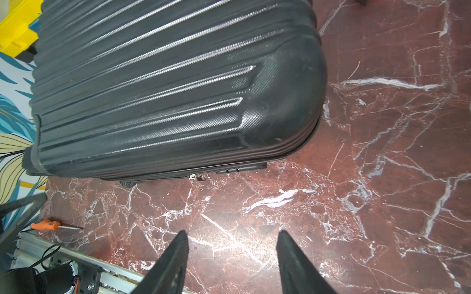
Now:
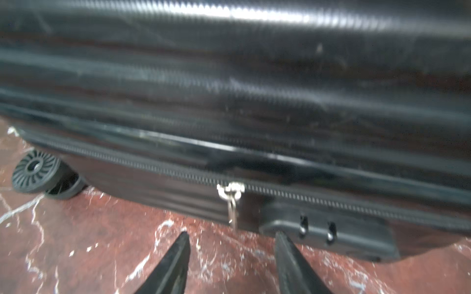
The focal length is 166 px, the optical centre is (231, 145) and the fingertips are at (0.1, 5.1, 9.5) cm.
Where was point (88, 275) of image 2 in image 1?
[173, 202]
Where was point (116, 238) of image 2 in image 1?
[175, 186]
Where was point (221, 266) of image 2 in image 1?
[221, 181]
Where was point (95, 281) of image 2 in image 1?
[177, 203]
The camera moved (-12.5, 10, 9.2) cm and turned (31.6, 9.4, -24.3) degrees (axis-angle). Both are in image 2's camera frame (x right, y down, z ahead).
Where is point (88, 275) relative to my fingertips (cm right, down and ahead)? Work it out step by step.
Match in image 1: (173, 202)
Lens distortion: small, but non-square pixels can throw off triangulation
Depth by eye ≈ 15.3 cm
Right of the camera ≈ -13.2 cm
Down from the camera ≈ 11.3 cm
From the fingertips = (right, down, depth) − fingertips = (-13.2, 11.3, 15.3) − (0.1, 5.1, 9.5) = (-13.3, 6.2, 5.8) cm
Between the fingers? no
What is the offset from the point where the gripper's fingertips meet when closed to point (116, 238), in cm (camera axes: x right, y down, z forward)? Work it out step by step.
Match in image 1: (175, 186)
Lens distortion: small, but non-square pixels can throw off triangulation
Depth by eye ≈ 17.4 cm
Right of the camera ≈ -12.1 cm
Down from the camera ≈ 9.2 cm
From the fingertips = (right, down, depth) − fingertips = (-12.1, 9.2, 17.4) − (0.1, 5.1, 9.5) = (-12.2, 4.1, 7.9) cm
Between the fingers? no
